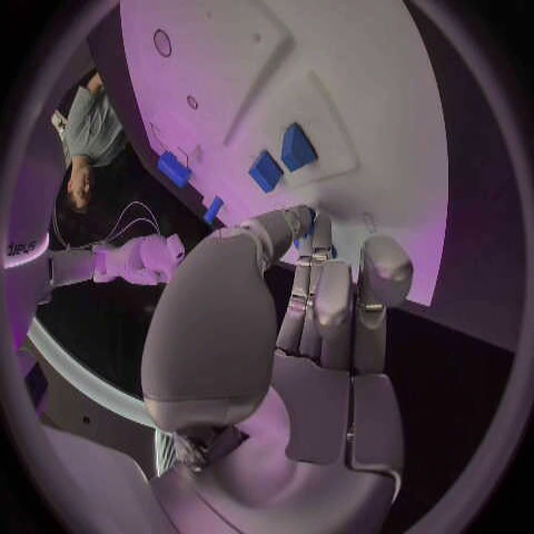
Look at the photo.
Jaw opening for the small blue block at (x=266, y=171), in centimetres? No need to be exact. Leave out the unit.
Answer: 2
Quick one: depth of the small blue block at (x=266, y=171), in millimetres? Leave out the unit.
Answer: 106
